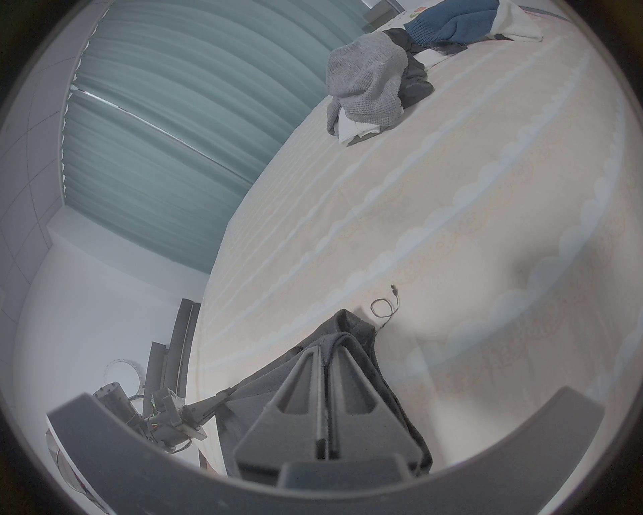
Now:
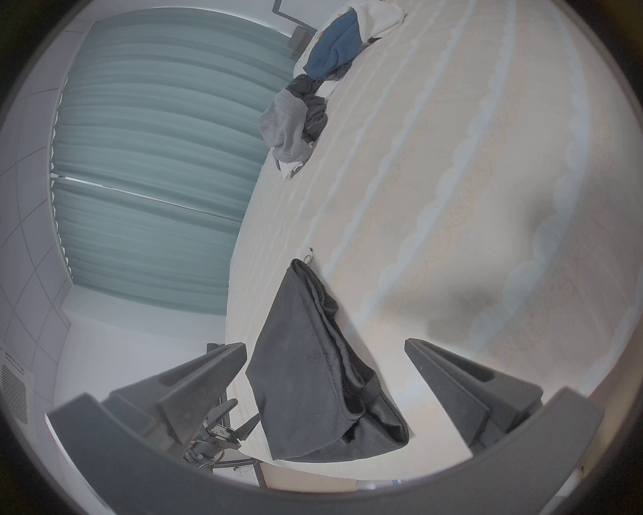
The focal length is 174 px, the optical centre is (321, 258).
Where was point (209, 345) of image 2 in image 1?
[184, 301]
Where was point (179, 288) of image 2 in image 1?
[169, 235]
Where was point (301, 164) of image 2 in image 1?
[378, 131]
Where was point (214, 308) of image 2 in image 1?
[201, 265]
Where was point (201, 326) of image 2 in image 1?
[182, 279]
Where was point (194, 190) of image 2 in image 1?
[212, 135]
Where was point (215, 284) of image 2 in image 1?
[208, 241]
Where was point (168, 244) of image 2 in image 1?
[169, 186]
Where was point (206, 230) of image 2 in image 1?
[213, 181]
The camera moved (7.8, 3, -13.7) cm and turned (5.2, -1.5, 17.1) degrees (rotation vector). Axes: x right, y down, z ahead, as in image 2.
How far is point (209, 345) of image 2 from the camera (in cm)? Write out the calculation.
In image 1: (184, 301)
Lens distortion: too large to triangulate
Estimated depth ~ 198.9 cm
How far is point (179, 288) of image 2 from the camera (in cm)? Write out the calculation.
In image 1: (169, 235)
Lens distortion: too large to triangulate
Estimated depth ~ 185.7 cm
